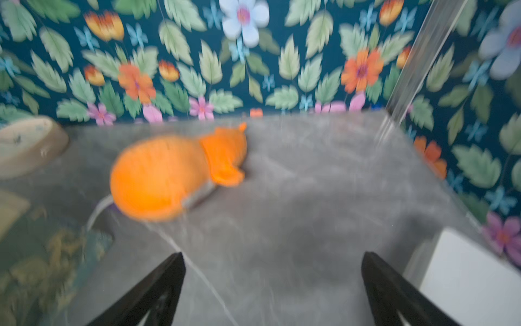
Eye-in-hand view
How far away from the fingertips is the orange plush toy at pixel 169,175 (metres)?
0.154 metres.
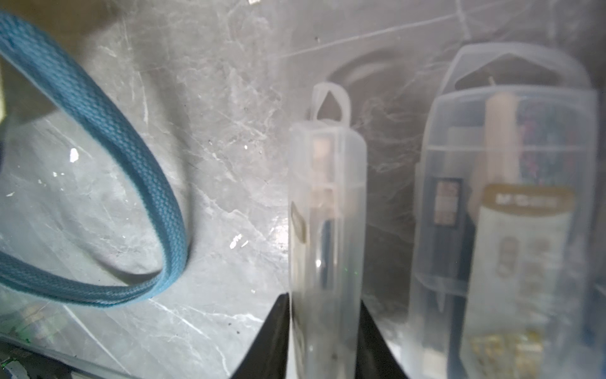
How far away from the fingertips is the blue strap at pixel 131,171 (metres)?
0.100 metres.
